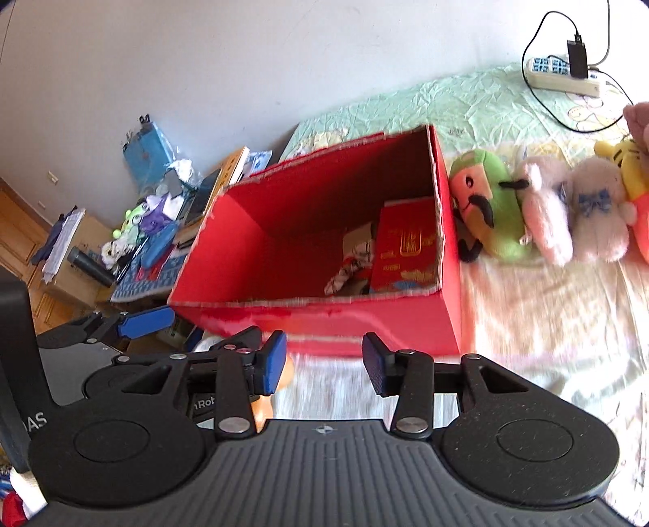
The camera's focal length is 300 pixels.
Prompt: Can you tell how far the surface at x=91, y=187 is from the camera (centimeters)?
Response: 110.7 centimeters.

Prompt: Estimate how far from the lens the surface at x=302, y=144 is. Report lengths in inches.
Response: 25.1 inches.

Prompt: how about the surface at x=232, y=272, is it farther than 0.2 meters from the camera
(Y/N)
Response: Y.

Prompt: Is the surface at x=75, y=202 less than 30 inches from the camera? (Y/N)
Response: N.

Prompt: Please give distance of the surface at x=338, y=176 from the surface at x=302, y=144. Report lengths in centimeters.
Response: 34.8 centimeters.

